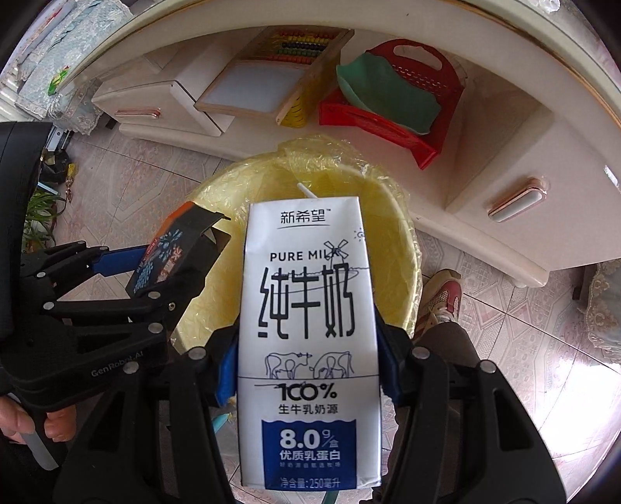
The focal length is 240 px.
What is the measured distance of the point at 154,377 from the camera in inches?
2.37

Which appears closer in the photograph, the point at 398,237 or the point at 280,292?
the point at 280,292

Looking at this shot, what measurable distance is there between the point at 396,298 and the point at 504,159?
0.591 ft

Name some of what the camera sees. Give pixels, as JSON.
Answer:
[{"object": "white straw", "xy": [307, 192]}]

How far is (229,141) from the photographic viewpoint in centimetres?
46.6

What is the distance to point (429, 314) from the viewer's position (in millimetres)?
369

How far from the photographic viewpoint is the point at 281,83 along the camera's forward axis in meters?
0.33

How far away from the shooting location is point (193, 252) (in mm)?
142

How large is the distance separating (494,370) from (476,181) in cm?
26.1

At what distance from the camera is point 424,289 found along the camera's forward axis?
426 millimetres

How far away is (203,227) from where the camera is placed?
14.9cm

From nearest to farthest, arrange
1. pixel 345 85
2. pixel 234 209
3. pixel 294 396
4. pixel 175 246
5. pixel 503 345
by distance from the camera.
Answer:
pixel 294 396, pixel 175 246, pixel 234 209, pixel 345 85, pixel 503 345

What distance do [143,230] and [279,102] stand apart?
22.58 inches

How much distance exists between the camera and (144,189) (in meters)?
0.63

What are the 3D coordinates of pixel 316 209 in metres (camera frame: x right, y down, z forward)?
(0.002, -0.018, 0.108)

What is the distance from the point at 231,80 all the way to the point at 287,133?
0.16 m

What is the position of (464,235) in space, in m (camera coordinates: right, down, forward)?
(0.262, -0.023, 0.347)

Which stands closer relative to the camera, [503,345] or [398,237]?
[398,237]
